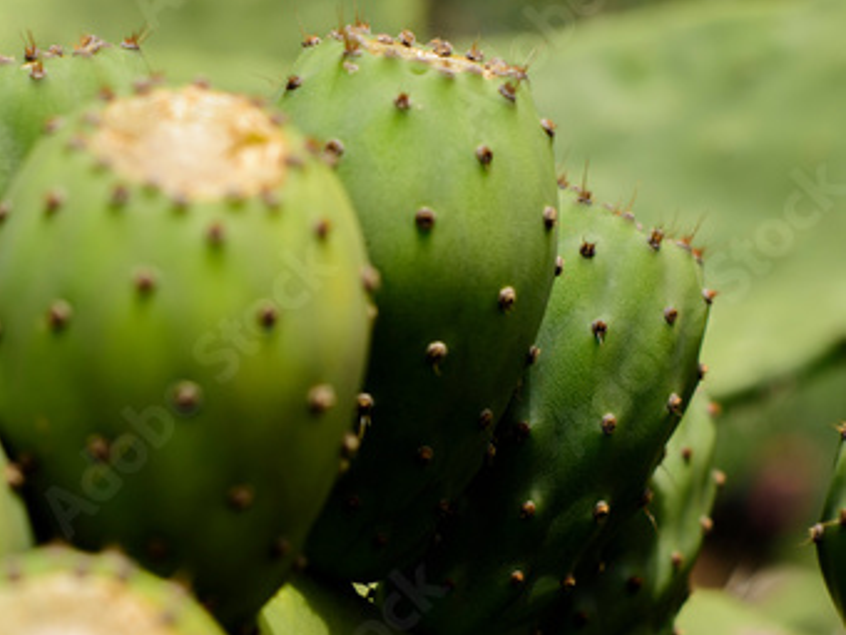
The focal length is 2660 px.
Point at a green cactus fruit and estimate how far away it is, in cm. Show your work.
Location: (431, 265)
Edges: (406, 564), (436, 41)
Apparent size = sqrt((436 - 406)^2 + (564 - 41)^2) = 524 px
Physical size ≈ 6.8 cm
Depth = focal length * physical size / apparent size = 2660 * 6.8 / 524 = 34.5 cm
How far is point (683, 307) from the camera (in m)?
0.378
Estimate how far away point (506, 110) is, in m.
0.346
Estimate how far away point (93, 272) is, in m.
0.297
